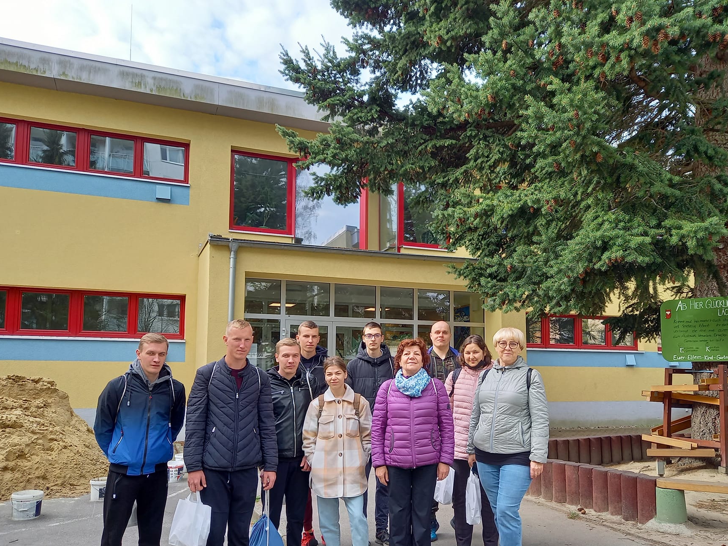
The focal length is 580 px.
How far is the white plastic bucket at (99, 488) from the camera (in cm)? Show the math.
Edges: (98, 477), (98, 500)
True size ≈ 31.0 cm
Size in the image = 500 − 477 = 23 px
Distance from the camera = focal length × true size / size in the image = 580 × 31.0 / 23 = 781.7 cm
